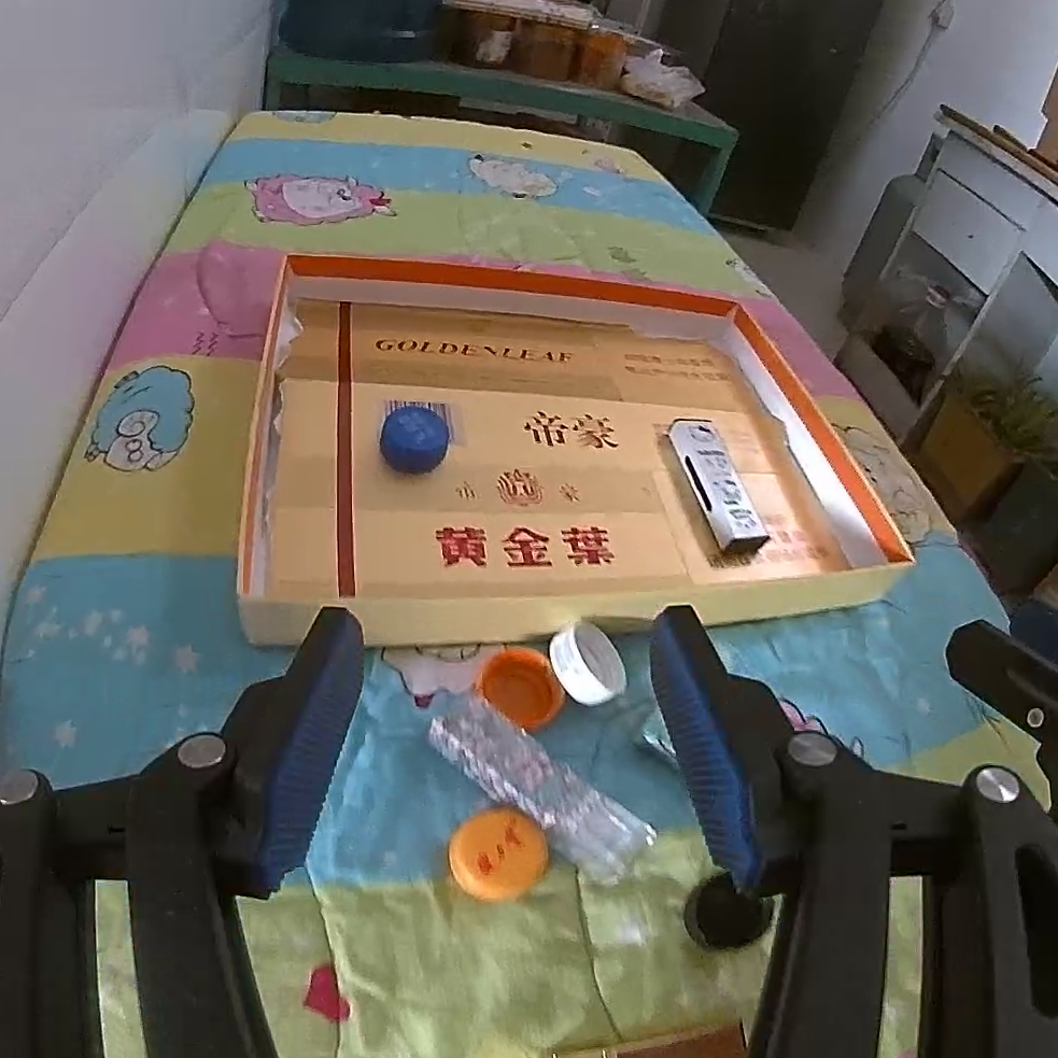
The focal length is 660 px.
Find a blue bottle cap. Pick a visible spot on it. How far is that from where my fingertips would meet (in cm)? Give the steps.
Where the fingertips would meet: pixel (509, 621), depth ≈ 13.1 cm
Blue bottle cap: pixel (413, 433), depth ≈ 28.8 cm
Ahead = object depth − fingertip depth = 28.8 − 13.1 = 15.7 cm
Right of the fingertips ≈ -4.2 cm
Down from the fingertips ≈ -4.2 cm
Straight-line distance = √(ahead² + right² + down²) = √(15.7² + (-4.2)² + (-4.2)²) = 16.8 cm
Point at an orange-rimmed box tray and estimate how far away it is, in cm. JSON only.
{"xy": [558, 511], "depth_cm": 29.7}
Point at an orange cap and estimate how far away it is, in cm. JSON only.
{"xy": [497, 856], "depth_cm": 17.5}
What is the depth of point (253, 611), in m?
0.201
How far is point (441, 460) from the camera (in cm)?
29.6
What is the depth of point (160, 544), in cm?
23.8
